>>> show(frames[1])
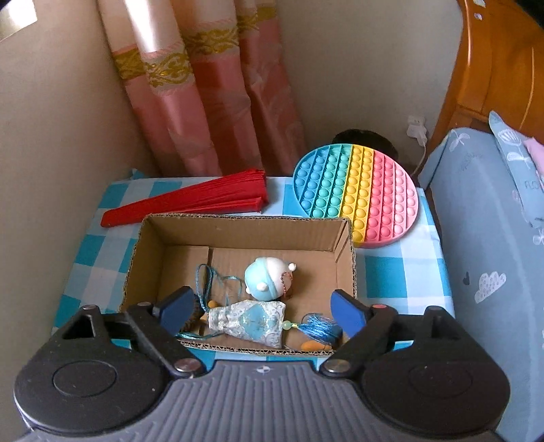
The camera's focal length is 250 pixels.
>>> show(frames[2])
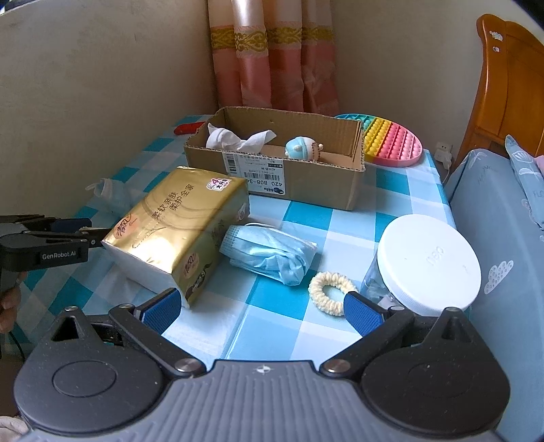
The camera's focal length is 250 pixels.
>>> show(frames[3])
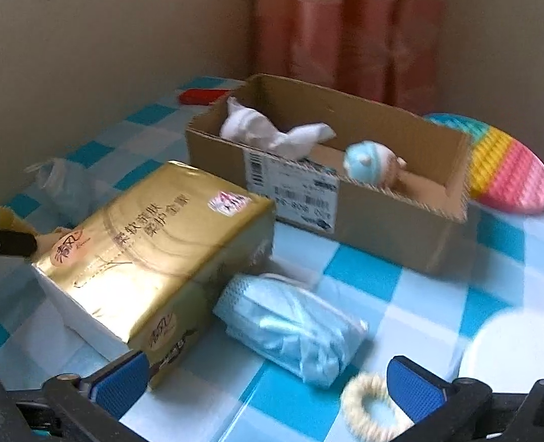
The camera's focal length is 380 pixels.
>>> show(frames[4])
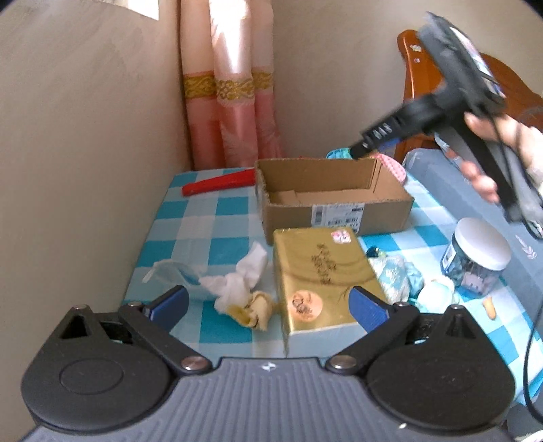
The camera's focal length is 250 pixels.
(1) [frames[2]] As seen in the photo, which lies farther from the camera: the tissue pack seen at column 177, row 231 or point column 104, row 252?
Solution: point column 104, row 252
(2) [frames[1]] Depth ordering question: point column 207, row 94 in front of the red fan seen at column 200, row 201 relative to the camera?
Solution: no
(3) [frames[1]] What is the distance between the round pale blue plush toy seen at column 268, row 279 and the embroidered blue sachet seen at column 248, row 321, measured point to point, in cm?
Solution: about 4.7 cm
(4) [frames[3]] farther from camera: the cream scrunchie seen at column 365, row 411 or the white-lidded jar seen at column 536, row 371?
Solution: the cream scrunchie
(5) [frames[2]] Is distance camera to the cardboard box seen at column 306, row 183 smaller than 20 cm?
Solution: no
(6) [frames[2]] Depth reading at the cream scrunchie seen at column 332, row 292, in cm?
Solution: about 22.6 cm
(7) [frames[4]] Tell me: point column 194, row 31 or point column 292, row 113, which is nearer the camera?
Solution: point column 194, row 31
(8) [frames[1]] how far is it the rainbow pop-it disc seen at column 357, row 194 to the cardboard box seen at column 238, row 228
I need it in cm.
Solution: about 17.8 cm
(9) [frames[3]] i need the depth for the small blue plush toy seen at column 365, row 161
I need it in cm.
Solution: about 30.7 cm
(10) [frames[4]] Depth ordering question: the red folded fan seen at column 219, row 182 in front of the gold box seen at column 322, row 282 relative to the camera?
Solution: no
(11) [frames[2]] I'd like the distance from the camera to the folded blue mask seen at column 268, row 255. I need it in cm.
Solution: about 22.4 cm
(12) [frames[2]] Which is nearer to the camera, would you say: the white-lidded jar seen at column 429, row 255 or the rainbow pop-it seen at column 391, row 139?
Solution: the white-lidded jar
